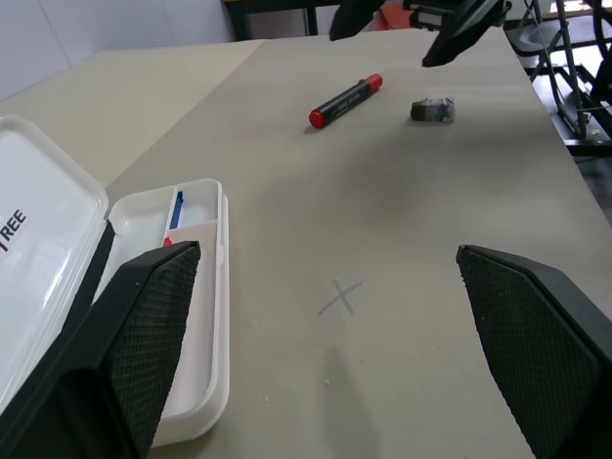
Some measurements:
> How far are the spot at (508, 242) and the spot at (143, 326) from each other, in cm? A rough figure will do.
22
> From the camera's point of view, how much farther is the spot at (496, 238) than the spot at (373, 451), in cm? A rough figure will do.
9
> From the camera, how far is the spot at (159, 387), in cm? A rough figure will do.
7
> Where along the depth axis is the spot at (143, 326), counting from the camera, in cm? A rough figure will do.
7
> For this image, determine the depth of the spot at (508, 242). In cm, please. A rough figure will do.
23
